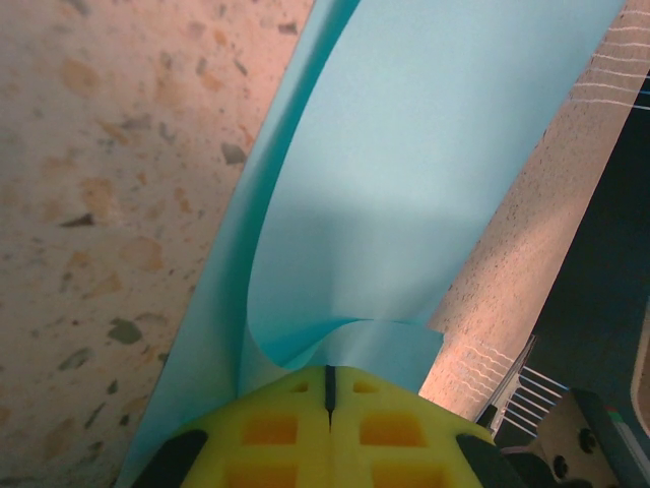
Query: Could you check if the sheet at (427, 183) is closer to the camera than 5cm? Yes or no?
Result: No.
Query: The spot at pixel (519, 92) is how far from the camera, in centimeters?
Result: About 12.0cm from the camera.
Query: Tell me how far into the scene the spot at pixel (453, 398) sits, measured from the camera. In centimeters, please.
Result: The spot at pixel (453, 398) sits about 26.1cm away.
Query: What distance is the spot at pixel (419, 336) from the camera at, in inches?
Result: About 5.3in.
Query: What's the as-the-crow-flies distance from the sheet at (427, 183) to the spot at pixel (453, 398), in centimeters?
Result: Somewhere around 20.9cm.
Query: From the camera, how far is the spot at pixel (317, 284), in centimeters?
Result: The camera is 8.0cm from the spot at pixel (317, 284).
